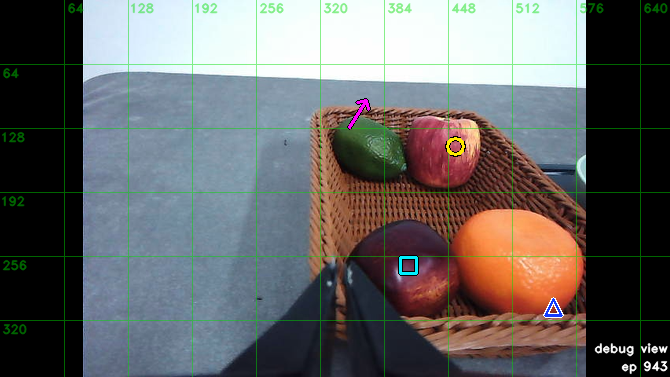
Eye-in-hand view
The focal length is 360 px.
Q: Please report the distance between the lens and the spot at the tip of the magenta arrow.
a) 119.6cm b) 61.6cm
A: b
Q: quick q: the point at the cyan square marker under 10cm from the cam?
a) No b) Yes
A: a
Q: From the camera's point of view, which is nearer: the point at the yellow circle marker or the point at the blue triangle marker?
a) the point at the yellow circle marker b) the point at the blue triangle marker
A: b
